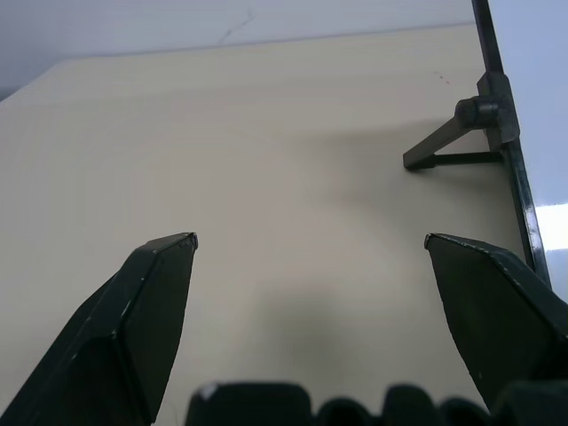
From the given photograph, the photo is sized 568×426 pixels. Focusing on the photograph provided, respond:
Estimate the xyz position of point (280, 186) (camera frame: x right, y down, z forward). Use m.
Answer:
(-0.002, -0.020, 0.245)

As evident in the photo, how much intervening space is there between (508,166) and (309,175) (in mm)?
134

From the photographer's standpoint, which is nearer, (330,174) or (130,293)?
(130,293)

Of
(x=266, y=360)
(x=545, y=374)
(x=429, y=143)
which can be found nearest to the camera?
(x=545, y=374)

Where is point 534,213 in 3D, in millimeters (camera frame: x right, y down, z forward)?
(96, -1, 132)

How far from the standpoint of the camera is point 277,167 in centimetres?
26.3

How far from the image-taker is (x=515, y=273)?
70 mm

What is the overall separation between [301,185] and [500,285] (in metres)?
0.18

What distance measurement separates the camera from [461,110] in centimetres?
14.9

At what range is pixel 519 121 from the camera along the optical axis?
0.14m

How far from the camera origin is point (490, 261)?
74 mm

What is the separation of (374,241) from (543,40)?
4.64 inches

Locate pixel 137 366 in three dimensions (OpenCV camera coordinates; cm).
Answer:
(-2.6, 2.7, 6.3)

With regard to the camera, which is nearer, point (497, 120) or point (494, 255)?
point (494, 255)

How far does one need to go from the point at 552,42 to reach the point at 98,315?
192mm

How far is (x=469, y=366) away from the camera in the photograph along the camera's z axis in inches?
3.13

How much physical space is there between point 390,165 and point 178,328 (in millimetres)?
204

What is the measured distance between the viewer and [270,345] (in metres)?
0.13

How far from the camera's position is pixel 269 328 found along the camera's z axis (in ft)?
0.46

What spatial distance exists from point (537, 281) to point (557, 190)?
88 mm

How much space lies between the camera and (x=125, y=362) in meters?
0.06

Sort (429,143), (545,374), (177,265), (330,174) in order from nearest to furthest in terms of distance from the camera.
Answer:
(545,374)
(177,265)
(429,143)
(330,174)

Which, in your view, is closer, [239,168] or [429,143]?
[429,143]
